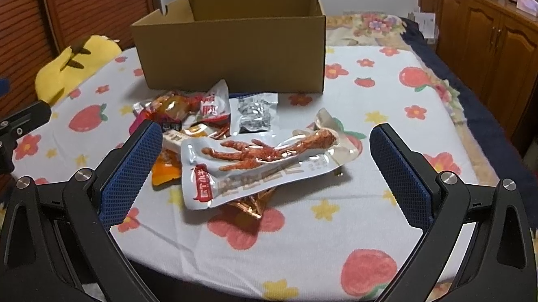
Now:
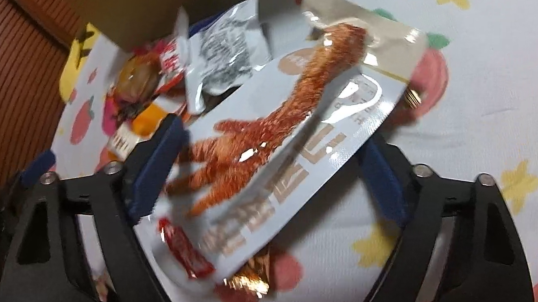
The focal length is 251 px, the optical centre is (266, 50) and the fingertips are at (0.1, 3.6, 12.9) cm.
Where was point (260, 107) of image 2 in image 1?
[275, 143]
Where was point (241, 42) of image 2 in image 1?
[267, 112]
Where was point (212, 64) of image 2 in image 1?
[249, 117]
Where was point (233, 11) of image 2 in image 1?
[262, 95]
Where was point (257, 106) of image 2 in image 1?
[273, 142]
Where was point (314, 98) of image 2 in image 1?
[300, 151]
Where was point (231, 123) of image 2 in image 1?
[260, 142]
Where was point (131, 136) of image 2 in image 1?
[183, 135]
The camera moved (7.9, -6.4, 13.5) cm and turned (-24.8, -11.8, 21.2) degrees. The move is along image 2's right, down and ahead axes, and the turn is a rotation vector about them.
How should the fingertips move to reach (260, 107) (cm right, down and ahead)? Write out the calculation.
Same point in image 1: (275, 143)
Lens distortion: too large to triangulate
Estimated depth ≈ 11.0 cm
Right of the camera = (x - centre x) * depth / focal length = (260 - 266) * 11.0 / 251 = -0.3 cm
Down from the camera = (y - centre y) * depth / focal length = (107 - 50) * 11.0 / 251 = 2.5 cm
Offset = (right, down, depth) - fingertips = (-0.3, 2.5, 11.0) - (0.1, 3.6, 12.9) = (-0.4, -1.1, -1.9) cm
Between the fingers? maybe
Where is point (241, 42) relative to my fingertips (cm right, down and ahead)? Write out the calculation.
Same point in image 1: (267, 112)
Lens distortion: small
Without the rotation = (267, 112) rotated by (24.8, 11.8, -21.2) degrees = (321, -11)
Shift in x = 321 - 241 = 80 px
Pixels from centre = 321 - 266 = 55 px
Depth = (focal length * move right - pixels from centre * move ahead) / shift = (251 * 7.9 - 55 * 13.5) / 80 = (1982.9 - 742.5) / 80 = 1240.4 / 80 = 15.5 cm
Right of the camera = (x - centre x) * depth / focal length = (241 - 266) * 15.5 / 251 = -1.5 cm
Down from the camera = (y - centre y) * depth / focal length = (42 - 50) * 15.5 / 251 = -0.5 cm
Offset = (right, down, depth) - fingertips = (-1.5, -0.5, 15.5) - (0.1, 3.6, 12.9) = (-1.6, -4.1, 2.6) cm
Between the fingers? no
